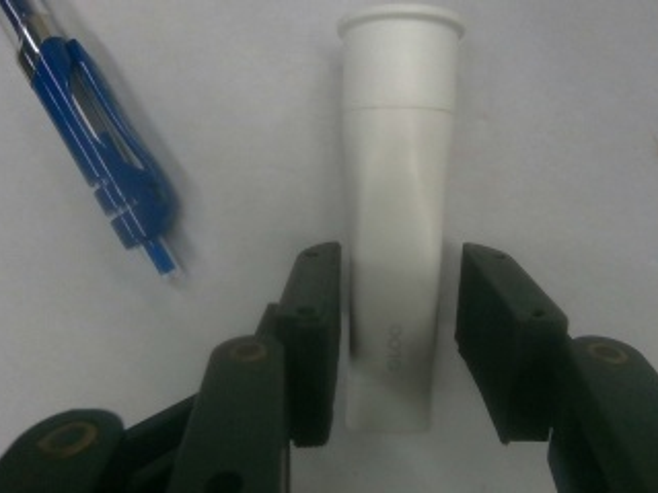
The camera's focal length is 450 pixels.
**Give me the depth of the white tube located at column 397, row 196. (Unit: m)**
0.080 m

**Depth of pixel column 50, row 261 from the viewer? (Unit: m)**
0.125 m

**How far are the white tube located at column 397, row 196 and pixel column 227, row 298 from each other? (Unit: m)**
0.063 m

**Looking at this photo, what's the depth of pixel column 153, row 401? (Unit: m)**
0.128 m

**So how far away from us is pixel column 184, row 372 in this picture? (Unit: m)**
0.126 m

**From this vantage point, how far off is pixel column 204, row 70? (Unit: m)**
0.114 m

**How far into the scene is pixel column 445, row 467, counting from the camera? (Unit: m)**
0.124 m

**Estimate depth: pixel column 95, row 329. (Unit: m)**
0.127 m

